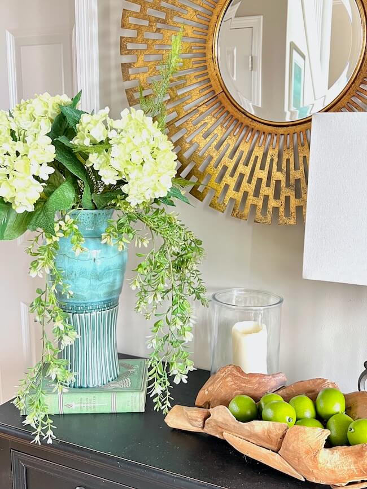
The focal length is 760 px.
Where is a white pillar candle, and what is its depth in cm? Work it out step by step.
Location: (250, 347)
Edge pixels: (246, 321), (253, 373)
Span in the image = sqrt((253 - 246)^2 + (373 - 321)^2) = 52 px
True span ≈ 9.4 cm
Depth = focal length * true span / span in the image = 760 * 9.4 / 52 = 137.4 cm
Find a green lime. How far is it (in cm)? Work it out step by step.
Location: (279, 412)
Edge pixels: (263, 409), (295, 416)
Span in the image = sqrt((295 - 263)^2 + (416 - 409)^2) = 33 px
True span ≈ 5.2 cm
Depth = focal length * true span / span in the image = 760 * 5.2 / 33 = 119.8 cm
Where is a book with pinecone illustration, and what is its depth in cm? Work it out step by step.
Location: (105, 394)
Edge pixels: (27, 412), (147, 383)
Span in the image = sqrt((147 - 27)^2 + (412 - 383)^2) = 123 px
True span ≈ 22.0 cm
Depth = focal length * true span / span in the image = 760 * 22.0 / 123 = 135.9 cm
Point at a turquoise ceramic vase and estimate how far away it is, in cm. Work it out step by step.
Location: (91, 300)
Edge pixels: (91, 211), (93, 385)
Span in the image = sqrt((93 - 91)^2 + (385 - 211)^2) = 174 px
True span ≈ 31.2 cm
Depth = focal length * true span / span in the image = 760 * 31.2 / 174 = 136.3 cm
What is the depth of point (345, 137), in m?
1.143
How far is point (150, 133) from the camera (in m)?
1.228
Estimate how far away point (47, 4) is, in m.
1.696
